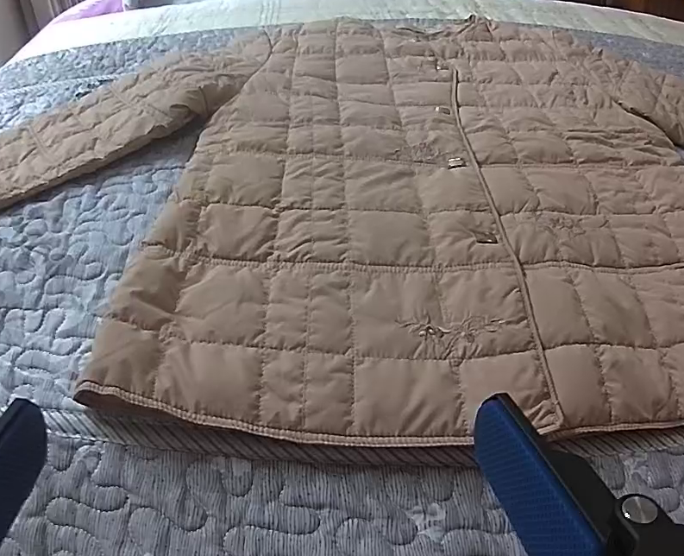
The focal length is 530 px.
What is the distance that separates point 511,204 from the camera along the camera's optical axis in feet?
1.25

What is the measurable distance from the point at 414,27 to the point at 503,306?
1.657ft

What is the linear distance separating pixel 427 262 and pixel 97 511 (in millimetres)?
246

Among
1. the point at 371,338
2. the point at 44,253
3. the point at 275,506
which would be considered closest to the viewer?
the point at 275,506

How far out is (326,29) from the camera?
64.7cm

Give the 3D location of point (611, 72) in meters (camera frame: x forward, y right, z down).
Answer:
(0.572, 0.351, -0.247)

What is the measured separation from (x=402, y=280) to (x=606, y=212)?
0.618ft

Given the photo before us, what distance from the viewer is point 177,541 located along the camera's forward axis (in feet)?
0.74

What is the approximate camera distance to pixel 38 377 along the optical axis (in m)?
0.28

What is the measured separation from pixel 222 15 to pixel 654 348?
0.75 meters

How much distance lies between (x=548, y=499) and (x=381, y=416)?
0.18 meters

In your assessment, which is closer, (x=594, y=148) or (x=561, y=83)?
(x=594, y=148)

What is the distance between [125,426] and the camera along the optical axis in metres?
0.27

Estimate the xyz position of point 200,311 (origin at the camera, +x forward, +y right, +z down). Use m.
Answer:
(0.306, -0.083, 0.020)

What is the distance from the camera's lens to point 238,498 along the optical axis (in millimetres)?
247

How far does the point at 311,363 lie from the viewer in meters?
0.28

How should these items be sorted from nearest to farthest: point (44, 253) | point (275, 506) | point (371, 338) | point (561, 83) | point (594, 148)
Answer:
point (275, 506), point (371, 338), point (44, 253), point (594, 148), point (561, 83)

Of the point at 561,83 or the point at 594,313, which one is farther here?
the point at 561,83

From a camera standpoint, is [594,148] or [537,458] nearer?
[537,458]

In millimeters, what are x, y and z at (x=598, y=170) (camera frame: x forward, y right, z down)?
(419, 227, -89)

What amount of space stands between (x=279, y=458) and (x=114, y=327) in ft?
0.39

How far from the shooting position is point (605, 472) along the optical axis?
0.26 metres

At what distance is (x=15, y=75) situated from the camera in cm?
62.2
